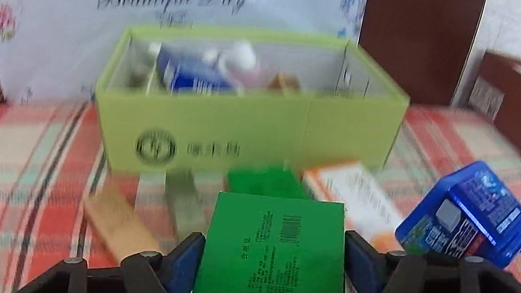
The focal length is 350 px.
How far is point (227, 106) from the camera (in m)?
0.271
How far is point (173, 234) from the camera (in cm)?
25.8
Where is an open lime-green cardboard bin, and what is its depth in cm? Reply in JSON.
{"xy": [253, 137], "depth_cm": 29.6}
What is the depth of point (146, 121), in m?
0.265
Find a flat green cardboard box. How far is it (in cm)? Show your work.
Position in the image: (271, 260)
Edges: (202, 255), (344, 267)
Size in pixels = sqrt((344 - 202)**2 + (267 - 255)**2) = 143 px
Real size ~ 5.6 cm
Depth = focal length * real size / size in pixels = 350 * 5.6 / 143 = 13.7 cm
